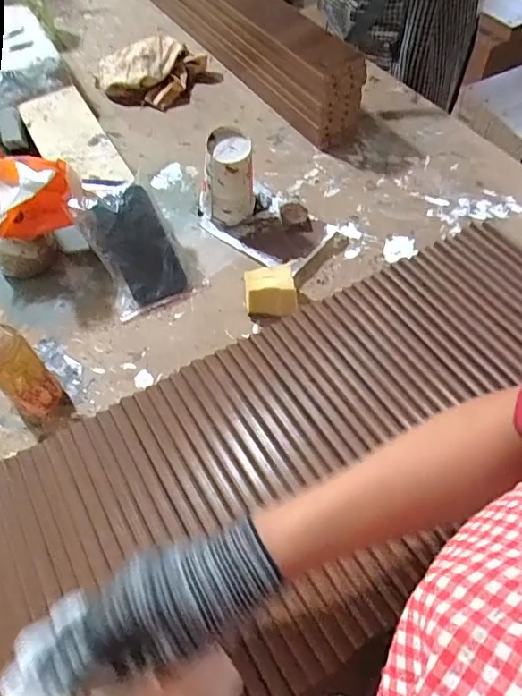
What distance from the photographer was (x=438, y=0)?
0.847m

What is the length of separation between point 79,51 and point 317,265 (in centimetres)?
83.6

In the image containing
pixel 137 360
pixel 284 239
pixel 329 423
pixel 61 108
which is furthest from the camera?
pixel 61 108

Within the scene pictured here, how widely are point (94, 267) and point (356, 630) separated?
2.024ft

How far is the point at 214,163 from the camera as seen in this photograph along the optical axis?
667 mm

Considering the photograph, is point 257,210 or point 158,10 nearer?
point 257,210

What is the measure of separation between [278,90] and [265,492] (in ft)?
2.443

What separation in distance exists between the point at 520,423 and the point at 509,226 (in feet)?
1.761

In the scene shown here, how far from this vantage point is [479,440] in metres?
0.335

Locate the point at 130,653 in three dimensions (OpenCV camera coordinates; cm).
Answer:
(-7.9, 18.6, 30.3)

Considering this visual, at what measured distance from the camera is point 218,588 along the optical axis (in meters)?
0.305

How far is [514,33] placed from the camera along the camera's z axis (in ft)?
6.586

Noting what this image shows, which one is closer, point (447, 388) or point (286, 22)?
point (447, 388)

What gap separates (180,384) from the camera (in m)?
0.512

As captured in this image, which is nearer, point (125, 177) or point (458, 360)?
point (458, 360)

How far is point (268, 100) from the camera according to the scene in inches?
37.50

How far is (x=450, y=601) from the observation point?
0.665 feet

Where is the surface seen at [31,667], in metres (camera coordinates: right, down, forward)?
(-0.146, 0.204, 0.317)

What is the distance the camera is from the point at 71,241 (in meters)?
0.785

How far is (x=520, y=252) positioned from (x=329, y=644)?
1.562ft

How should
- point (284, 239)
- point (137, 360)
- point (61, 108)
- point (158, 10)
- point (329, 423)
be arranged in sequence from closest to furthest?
1. point (329, 423)
2. point (137, 360)
3. point (284, 239)
4. point (61, 108)
5. point (158, 10)

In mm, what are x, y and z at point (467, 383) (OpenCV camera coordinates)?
(206, 35, 496)

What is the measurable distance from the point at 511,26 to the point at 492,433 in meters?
2.305
